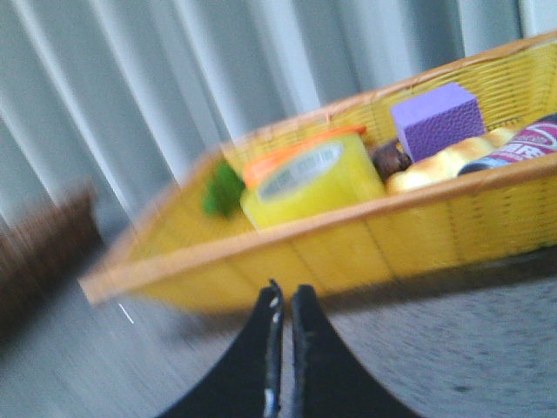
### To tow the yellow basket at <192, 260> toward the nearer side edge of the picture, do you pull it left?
yes

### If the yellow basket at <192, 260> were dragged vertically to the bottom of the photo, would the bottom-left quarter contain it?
yes

